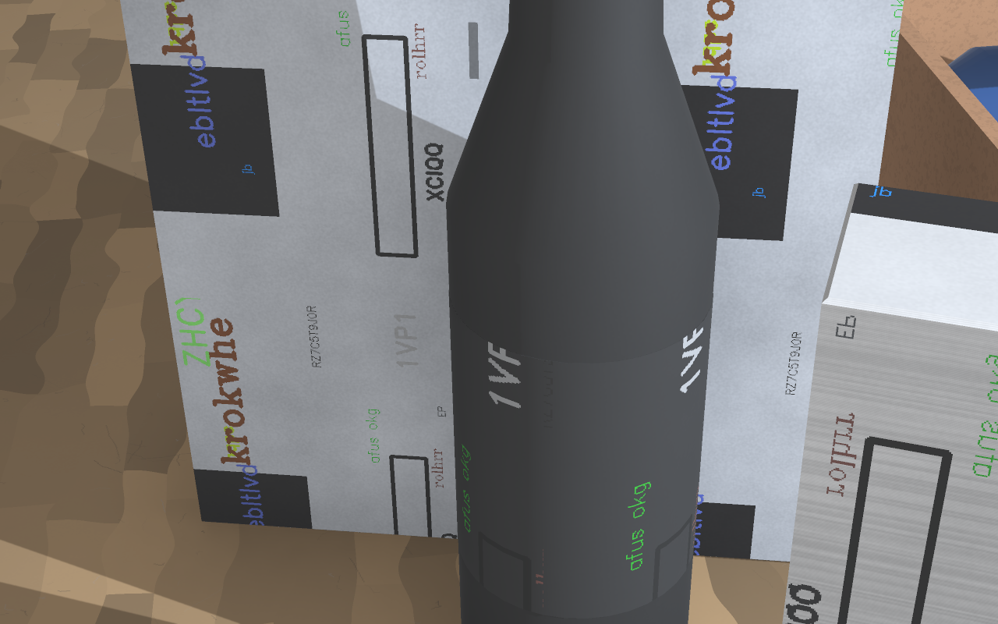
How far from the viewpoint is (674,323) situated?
33.5 centimetres

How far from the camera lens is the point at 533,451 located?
1.144 feet

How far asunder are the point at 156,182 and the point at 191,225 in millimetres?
14

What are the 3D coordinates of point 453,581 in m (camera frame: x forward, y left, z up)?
(0.443, 0.013, -0.076)

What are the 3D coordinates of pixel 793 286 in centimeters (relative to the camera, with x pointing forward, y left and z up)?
(39.5, -7.4, 0.6)

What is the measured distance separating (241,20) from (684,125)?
114 mm

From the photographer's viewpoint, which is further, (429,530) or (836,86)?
(429,530)

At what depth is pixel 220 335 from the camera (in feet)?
1.39

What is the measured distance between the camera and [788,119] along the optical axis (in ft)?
1.21

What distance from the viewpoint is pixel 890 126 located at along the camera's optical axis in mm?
474

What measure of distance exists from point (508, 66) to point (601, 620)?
5.43 inches

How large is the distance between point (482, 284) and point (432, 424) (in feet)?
0.35

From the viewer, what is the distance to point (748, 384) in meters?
0.41

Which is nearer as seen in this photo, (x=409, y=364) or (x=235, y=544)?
(x=409, y=364)

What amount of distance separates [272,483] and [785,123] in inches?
7.18

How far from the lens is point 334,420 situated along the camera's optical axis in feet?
1.43

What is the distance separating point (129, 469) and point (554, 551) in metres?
0.18

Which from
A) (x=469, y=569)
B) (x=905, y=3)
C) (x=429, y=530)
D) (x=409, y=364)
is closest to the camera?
(x=469, y=569)

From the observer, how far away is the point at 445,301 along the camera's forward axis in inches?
16.15

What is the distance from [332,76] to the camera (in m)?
0.38

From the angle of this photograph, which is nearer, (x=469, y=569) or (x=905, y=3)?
(x=469, y=569)

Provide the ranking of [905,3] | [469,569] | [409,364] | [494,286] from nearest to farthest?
[494,286], [469,569], [409,364], [905,3]

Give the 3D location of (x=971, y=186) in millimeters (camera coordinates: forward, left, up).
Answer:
(418, -126, 33)
